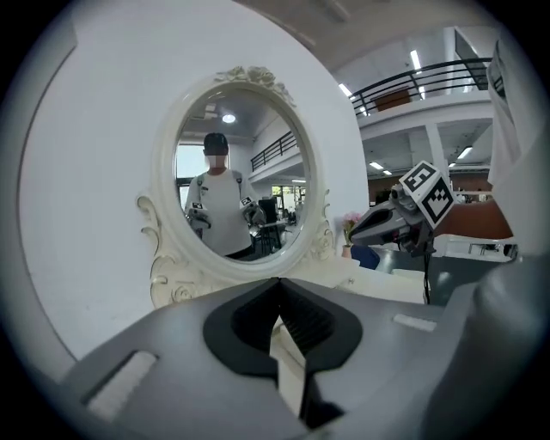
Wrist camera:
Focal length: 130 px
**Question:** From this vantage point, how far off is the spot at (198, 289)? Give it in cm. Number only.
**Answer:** 26.2

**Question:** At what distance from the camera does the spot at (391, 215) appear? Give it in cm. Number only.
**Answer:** 18.6

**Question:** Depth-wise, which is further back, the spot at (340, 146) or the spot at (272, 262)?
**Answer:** spot at (340, 146)

